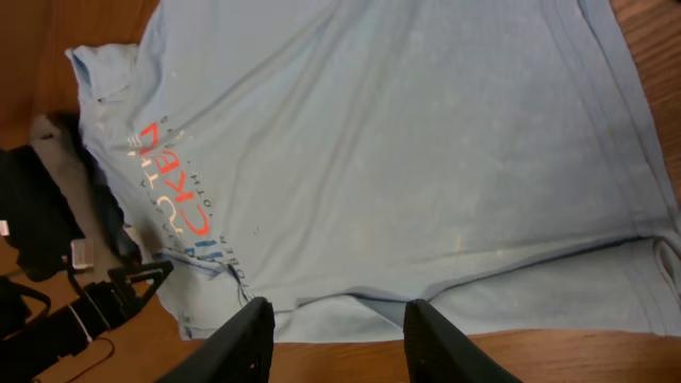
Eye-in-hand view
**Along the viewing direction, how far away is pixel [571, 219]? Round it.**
About 22 cm.

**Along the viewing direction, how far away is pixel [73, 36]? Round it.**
About 50 cm.

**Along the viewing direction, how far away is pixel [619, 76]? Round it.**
About 18 cm.

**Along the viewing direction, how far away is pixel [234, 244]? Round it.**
About 44 cm.

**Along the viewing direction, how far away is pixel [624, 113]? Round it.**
About 18 cm.

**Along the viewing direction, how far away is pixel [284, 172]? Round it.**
About 35 cm.

